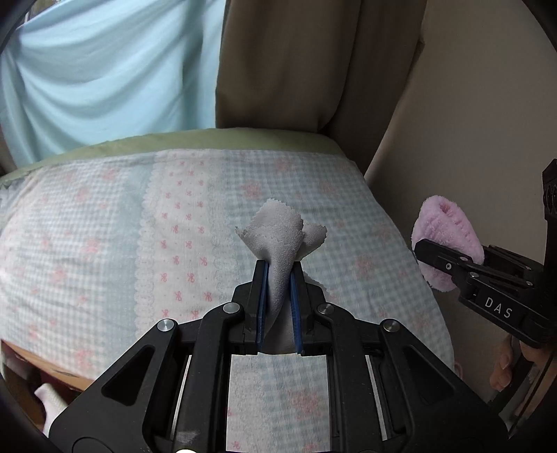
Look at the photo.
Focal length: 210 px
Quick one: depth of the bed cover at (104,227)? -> Approx. 32.4 cm
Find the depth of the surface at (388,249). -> Approx. 40.1 cm
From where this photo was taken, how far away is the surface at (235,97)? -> Approx. 55.5 cm
